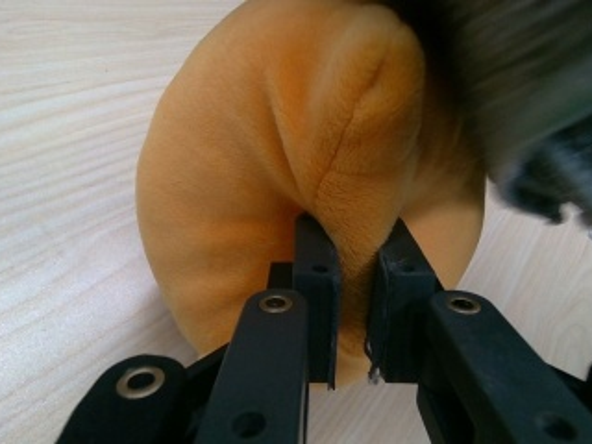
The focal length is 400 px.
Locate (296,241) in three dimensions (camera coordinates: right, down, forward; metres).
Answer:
(0.000, 0.004, 0.088)

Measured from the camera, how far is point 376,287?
0.09m

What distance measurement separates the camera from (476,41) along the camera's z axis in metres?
0.09

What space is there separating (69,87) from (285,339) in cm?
23.2

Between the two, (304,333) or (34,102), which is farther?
(34,102)

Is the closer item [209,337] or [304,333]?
[304,333]

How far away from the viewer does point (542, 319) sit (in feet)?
0.80

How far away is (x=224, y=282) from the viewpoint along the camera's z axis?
0.10 m

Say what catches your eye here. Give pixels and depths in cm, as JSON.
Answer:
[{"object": "orange plush ball", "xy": [289, 174], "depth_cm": 8.8}]

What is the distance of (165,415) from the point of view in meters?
0.05

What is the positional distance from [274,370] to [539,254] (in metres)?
0.30

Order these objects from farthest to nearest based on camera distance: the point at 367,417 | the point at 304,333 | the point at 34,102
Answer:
the point at 34,102
the point at 367,417
the point at 304,333

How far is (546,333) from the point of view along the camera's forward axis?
23.7 centimetres

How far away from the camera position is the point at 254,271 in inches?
4.00

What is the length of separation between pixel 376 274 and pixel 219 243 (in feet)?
0.13

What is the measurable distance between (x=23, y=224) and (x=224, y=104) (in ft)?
0.42

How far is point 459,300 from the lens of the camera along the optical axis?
0.235 feet

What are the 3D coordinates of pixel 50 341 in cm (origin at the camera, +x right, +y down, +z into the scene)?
(-8.5, 4.2, 14.2)
